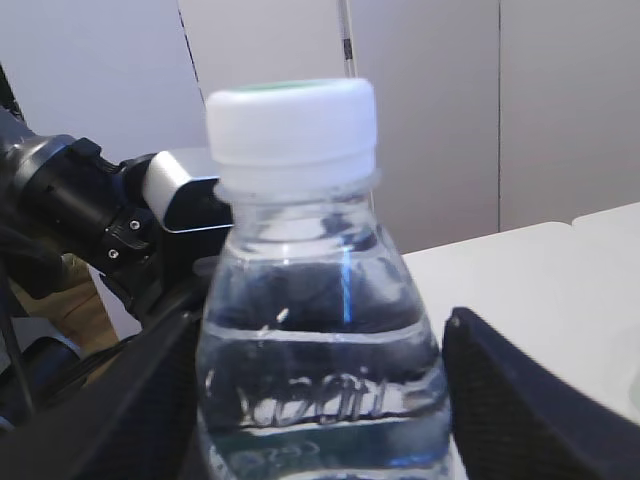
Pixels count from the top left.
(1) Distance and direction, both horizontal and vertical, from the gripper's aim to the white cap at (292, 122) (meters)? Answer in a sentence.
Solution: The move is 0.005 m left and 0.052 m up.
